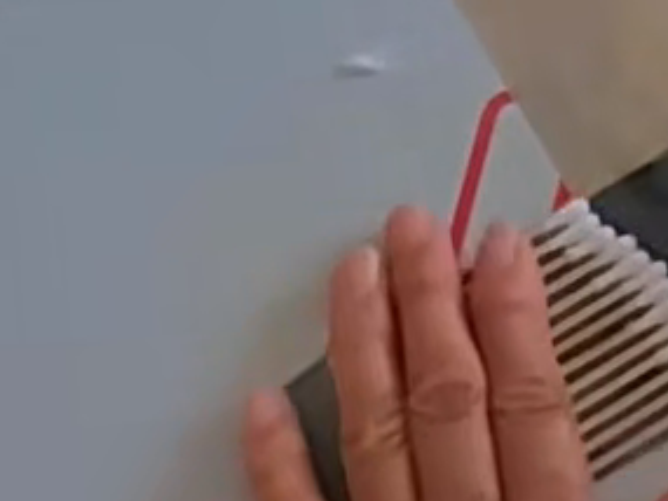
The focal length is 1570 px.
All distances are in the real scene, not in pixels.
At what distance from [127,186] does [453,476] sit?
125 millimetres

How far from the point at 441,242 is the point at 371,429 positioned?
4.9 cm

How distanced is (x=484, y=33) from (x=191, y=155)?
85 millimetres

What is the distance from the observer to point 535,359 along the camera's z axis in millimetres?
365

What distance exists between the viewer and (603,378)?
370mm

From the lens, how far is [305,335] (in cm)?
38.9

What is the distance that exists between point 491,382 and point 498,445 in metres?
0.015

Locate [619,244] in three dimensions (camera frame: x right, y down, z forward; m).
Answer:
(0.070, -0.001, 0.377)

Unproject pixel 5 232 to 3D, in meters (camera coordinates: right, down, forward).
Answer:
(-0.084, -0.005, 0.417)

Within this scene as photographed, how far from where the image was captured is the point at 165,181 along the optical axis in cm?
42.2

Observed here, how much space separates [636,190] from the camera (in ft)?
1.246

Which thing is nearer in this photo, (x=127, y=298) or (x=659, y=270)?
(x=659, y=270)

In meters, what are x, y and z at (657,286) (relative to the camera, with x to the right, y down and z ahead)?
(0.078, 0.009, 0.374)

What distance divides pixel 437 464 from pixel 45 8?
0.539 ft

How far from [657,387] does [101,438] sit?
0.144m

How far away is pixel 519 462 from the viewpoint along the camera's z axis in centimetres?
35.6

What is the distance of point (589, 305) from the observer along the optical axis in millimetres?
376

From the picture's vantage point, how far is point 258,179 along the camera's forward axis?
0.422 meters

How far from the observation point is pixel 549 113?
1.285 ft
